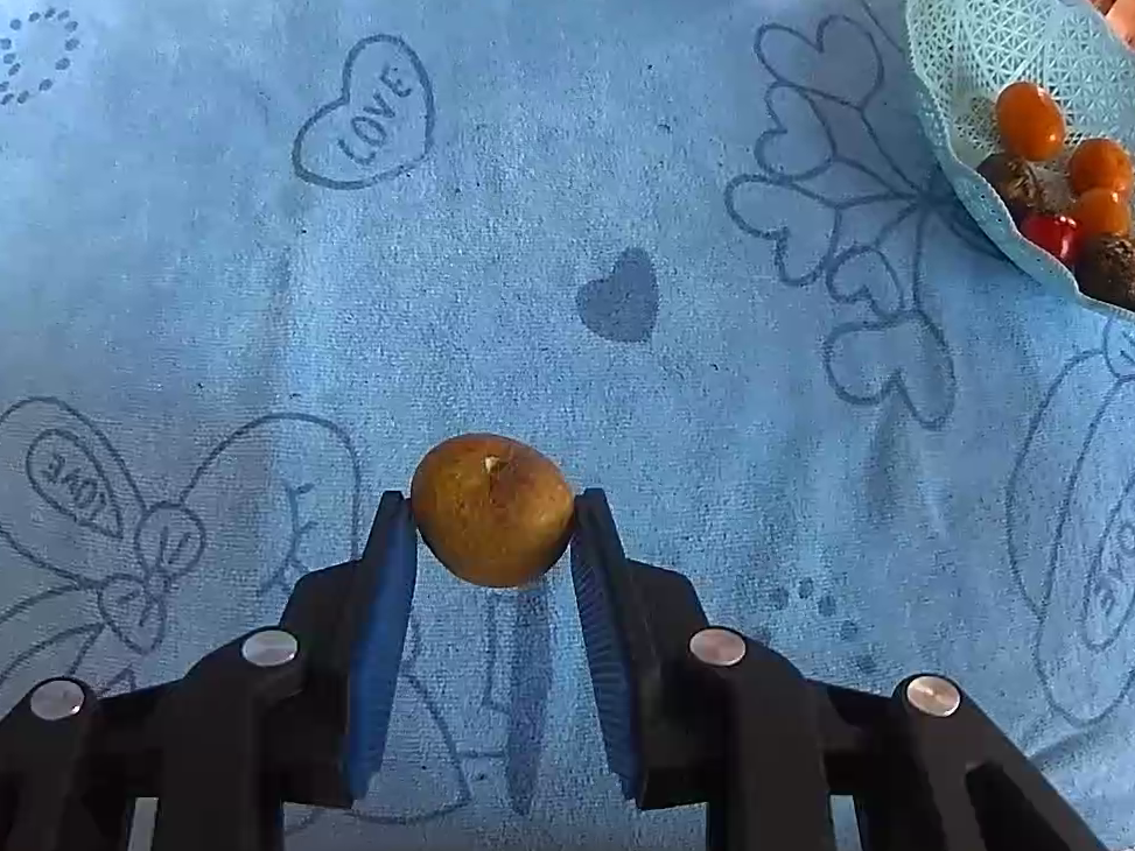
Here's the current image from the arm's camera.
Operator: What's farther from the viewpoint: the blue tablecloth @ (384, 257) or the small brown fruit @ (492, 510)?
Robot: blue tablecloth
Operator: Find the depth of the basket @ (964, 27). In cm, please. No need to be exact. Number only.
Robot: 30
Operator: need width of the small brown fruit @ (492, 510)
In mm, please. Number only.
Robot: 27
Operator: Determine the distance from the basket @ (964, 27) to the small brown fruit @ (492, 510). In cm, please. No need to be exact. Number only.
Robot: 37
